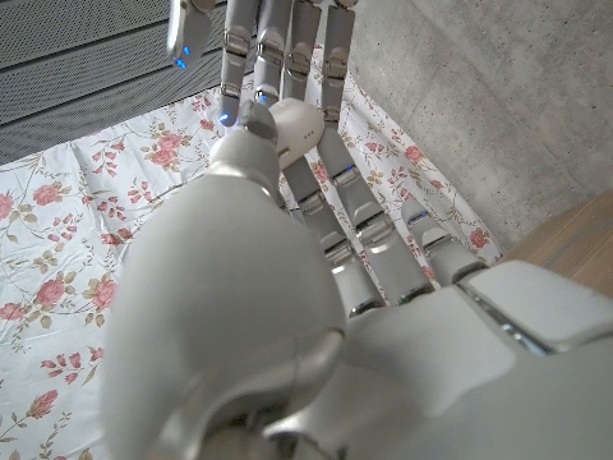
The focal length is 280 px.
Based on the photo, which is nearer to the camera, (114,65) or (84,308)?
(84,308)

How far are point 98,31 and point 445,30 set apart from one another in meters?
1.354

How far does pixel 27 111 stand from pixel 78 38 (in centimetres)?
36.9

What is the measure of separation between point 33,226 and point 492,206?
3.986 ft

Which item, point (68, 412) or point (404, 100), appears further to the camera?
point (404, 100)

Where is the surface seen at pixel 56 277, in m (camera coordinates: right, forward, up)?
(-0.527, 0.659, -0.095)

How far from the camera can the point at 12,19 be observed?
112.4 cm

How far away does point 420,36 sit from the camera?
836 mm

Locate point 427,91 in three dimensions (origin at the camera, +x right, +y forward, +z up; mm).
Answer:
(396, 900, 414)

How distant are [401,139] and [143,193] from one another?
76.6cm

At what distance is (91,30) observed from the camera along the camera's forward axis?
1.261 m

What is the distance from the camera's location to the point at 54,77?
1307 mm

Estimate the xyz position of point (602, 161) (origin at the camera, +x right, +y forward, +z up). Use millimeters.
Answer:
(652, 568, 139)

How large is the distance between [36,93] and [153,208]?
1047 mm

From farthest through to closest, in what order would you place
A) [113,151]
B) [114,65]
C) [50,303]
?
[114,65], [113,151], [50,303]

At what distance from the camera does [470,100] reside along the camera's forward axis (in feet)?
2.557

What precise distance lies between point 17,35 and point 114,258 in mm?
1050

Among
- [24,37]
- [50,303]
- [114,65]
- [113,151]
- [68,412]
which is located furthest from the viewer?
[114,65]

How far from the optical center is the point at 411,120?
3.323 ft

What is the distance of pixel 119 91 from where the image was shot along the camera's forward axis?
1488 millimetres

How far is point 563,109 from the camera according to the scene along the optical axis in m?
0.592

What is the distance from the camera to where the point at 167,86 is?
63.26 inches

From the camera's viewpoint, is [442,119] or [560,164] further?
[442,119]
